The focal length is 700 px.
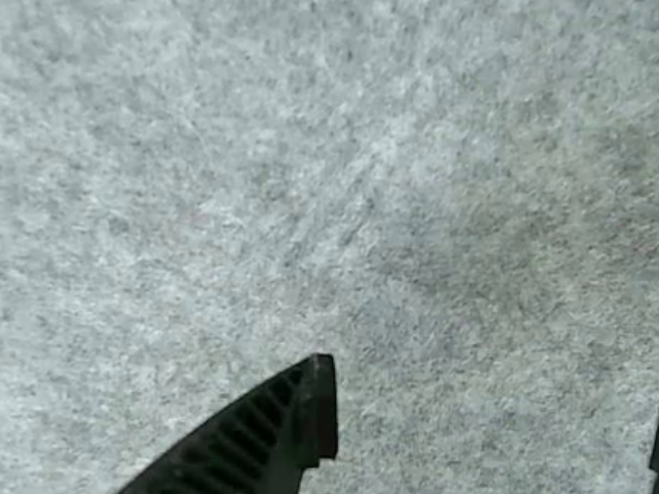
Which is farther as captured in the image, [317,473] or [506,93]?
[317,473]

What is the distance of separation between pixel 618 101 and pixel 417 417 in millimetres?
87

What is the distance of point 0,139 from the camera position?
0.145 m

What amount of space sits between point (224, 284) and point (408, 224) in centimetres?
4.3

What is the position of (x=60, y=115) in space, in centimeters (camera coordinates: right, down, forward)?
(-5.3, -2.6, 14.2)

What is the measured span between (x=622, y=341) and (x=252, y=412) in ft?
0.313

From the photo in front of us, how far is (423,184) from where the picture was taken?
0.481ft

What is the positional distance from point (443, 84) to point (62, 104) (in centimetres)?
7.5

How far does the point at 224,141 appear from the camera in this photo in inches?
5.66

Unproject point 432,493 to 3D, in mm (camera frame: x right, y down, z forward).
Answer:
(27, 65, 183)

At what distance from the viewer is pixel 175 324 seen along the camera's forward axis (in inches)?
6.44

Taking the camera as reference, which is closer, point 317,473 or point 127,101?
point 127,101

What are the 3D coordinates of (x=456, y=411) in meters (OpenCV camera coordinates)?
(0.031, 0.041, 0.171)

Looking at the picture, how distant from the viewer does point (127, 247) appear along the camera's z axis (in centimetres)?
15.5

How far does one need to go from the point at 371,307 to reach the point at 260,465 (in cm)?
6.4

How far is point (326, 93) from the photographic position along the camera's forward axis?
139mm

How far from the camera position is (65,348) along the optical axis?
0.548 ft

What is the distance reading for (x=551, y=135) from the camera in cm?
14.1

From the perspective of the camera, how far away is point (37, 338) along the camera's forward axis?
0.546 feet

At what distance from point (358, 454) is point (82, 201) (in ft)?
0.296
